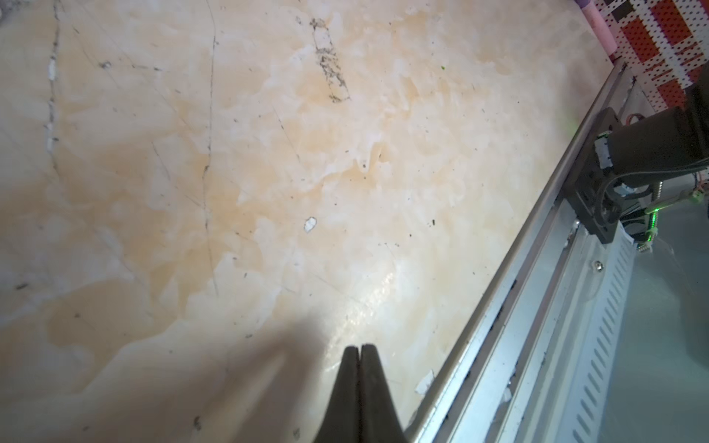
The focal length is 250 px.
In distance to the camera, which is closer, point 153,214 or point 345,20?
point 153,214

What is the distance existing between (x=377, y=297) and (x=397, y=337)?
0.02 meters

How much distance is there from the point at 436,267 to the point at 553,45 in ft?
1.16

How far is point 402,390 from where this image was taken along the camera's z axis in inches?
5.03

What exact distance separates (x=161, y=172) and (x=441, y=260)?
15.3cm

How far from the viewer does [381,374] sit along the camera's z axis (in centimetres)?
7.8

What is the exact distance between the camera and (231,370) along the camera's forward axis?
99mm

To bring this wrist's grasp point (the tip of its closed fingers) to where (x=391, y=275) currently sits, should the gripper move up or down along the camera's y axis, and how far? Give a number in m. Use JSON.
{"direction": "up", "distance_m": 0.021}

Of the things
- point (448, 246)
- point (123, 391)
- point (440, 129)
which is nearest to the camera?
point (123, 391)

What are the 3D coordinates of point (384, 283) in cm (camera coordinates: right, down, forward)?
(1.4, 3.3, 13.7)

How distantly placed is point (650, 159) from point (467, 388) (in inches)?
10.71

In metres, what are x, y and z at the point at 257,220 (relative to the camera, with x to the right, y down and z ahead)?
(-0.047, 0.001, 0.117)

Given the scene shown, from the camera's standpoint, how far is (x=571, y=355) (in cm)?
18.8

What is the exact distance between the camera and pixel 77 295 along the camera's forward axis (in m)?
0.09

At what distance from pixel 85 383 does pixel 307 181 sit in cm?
10.6

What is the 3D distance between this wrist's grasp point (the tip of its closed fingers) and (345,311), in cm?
3.1

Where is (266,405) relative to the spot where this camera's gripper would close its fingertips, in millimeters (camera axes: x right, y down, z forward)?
(-38, 21, 6)

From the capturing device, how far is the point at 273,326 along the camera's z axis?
0.11m

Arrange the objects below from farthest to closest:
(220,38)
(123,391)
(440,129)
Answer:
1. (440,129)
2. (220,38)
3. (123,391)

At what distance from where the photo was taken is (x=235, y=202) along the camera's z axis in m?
0.12

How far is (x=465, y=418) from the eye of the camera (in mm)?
136

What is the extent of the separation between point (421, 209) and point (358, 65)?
0.10 m

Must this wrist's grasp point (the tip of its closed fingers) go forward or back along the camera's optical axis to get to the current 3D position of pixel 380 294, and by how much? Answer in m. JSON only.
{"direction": "forward", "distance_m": 0.039}

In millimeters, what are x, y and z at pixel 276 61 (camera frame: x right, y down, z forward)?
(-46, -84, 141)

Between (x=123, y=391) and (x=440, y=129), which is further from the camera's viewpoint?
(x=440, y=129)

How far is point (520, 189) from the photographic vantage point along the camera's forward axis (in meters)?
0.22
